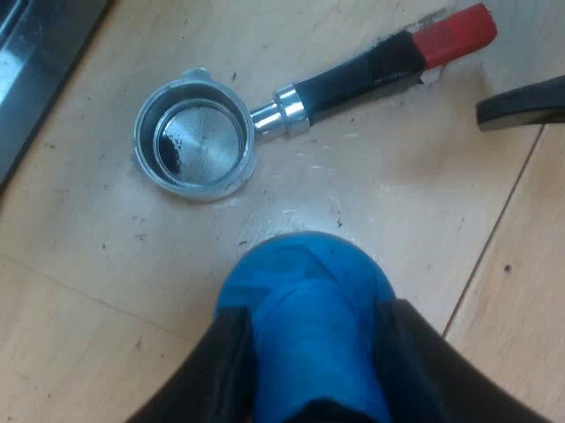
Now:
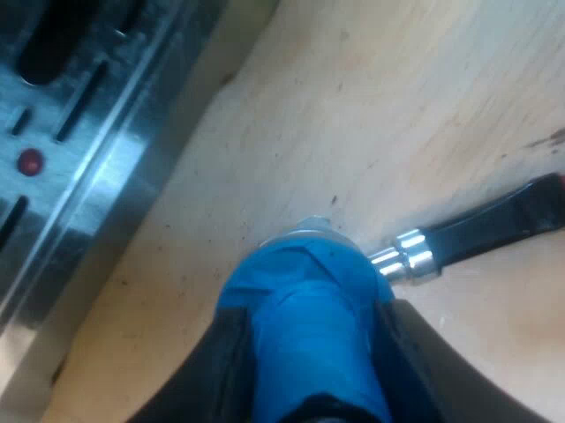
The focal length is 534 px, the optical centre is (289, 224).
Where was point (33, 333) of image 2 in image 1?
out of view
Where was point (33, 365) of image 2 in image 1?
out of view
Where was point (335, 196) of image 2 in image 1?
[235, 72]
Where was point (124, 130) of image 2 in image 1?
out of view
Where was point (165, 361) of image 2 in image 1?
[89, 211]
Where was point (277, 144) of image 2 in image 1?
[184, 29]
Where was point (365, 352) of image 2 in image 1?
on the gripper
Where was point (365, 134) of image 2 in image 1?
[260, 20]
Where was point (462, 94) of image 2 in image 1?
out of view
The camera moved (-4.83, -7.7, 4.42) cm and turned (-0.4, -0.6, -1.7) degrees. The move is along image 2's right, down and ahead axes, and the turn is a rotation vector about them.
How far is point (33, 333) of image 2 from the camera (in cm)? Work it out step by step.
Same point in image 1: out of view, so can't triangulate
Depth ≈ 20.3 cm
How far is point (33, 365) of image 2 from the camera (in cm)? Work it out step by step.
Same point in image 1: out of view, so can't triangulate
Depth ≈ 21.4 cm
